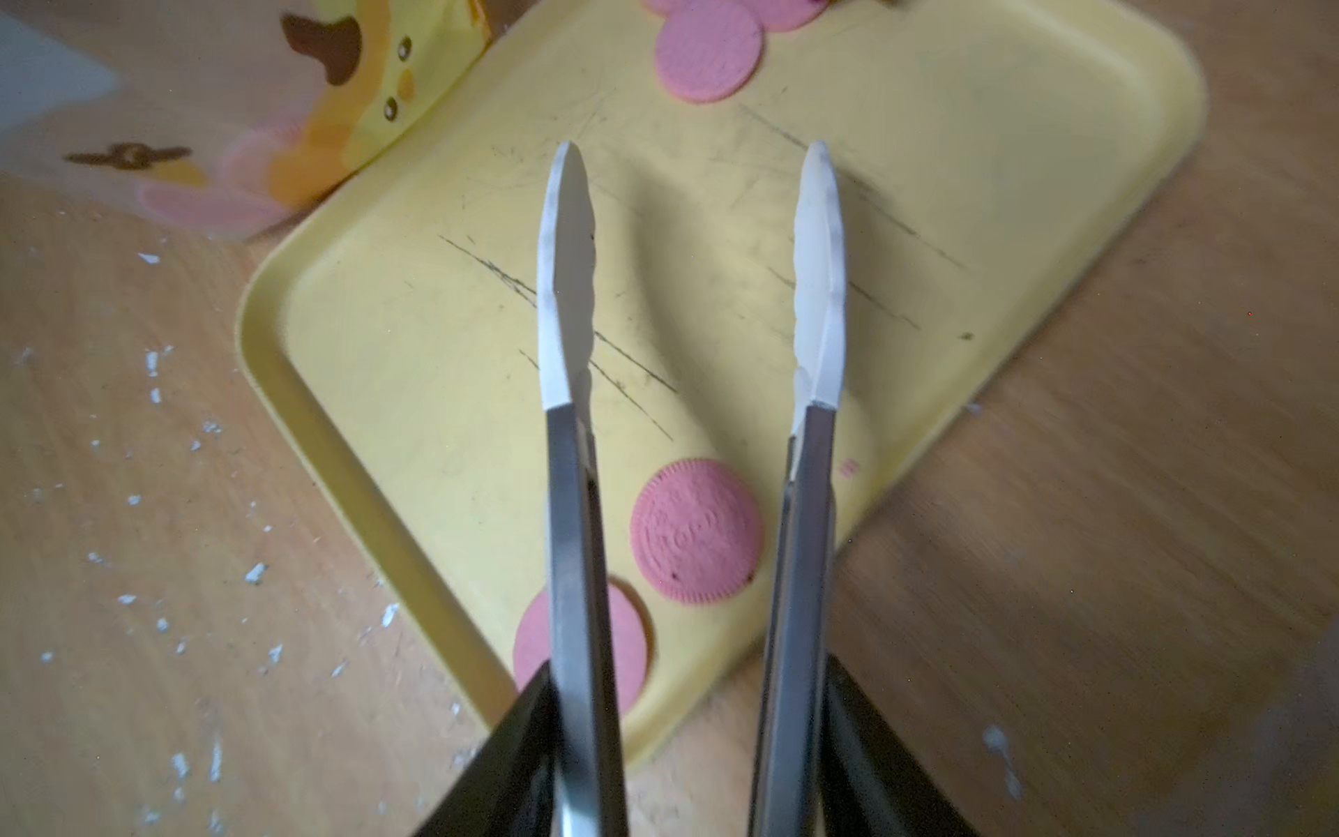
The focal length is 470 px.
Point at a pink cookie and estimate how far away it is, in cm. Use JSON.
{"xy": [708, 42], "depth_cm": 18.9}
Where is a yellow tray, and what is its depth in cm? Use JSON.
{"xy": [1006, 120], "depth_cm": 16.9}
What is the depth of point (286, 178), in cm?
17.6
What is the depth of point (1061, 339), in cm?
15.2
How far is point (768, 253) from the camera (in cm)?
16.9
